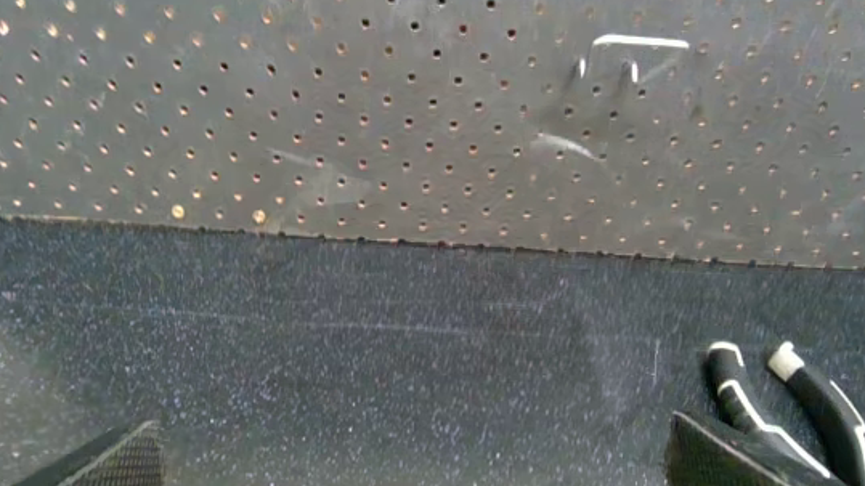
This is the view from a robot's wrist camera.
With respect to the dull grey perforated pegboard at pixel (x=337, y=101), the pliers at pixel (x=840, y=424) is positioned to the right in the frame.
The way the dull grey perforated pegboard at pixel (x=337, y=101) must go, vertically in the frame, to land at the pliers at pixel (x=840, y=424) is down.
